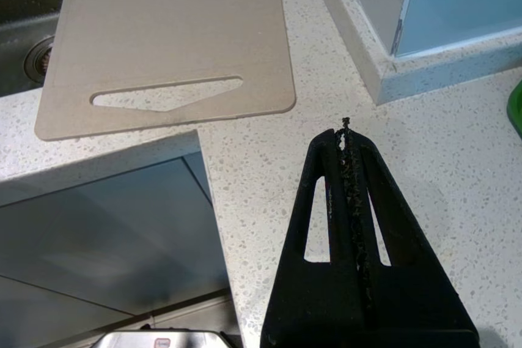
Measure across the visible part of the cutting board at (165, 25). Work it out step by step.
Physical size ≈ 23.7 cm
Endpoints: (55, 39), (283, 11)
Size in the image = √((283 − 55)² + (39 − 11)²) = 230 px
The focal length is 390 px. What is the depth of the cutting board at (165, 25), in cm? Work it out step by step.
Depth = focal length × physical size / size in the image = 390 × 23.7 / 230 = 40.2 cm
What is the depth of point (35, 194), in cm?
37.1
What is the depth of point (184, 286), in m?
0.774
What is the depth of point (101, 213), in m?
0.442
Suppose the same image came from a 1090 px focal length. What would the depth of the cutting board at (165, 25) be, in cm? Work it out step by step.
Depth = focal length × physical size / size in the image = 1090 × 23.7 / 230 = 112.3 cm
